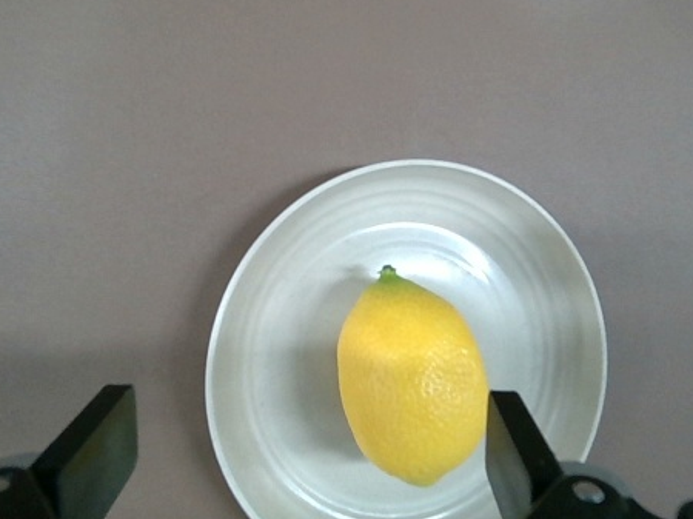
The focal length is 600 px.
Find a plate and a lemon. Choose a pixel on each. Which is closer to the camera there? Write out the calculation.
Plate: at (267, 356), depth ≈ 27.5 cm
Lemon: at (413, 381), depth ≈ 23.9 cm
Depths: 23.9 < 27.5
Closer to the camera: lemon
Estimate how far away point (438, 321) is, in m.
0.252
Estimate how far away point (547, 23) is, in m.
0.330
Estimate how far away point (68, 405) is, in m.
0.262
